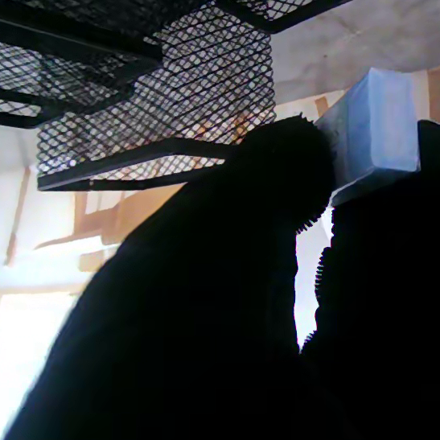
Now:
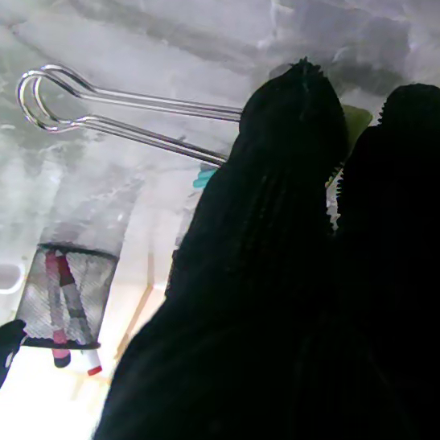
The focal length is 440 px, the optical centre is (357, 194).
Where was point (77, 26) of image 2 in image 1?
out of view
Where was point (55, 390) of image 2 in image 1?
out of view
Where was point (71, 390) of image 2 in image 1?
out of view
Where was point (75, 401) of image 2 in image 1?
out of view
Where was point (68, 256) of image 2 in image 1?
out of view
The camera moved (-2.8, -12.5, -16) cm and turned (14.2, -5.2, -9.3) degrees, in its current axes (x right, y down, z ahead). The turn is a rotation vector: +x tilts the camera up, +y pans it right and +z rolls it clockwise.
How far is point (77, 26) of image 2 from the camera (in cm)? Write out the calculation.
In image 1: out of view, so can't triangulate
Depth ≈ 10.5 cm
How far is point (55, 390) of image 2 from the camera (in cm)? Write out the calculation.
In image 1: out of view, so can't triangulate
Depth ≈ 80.4 cm
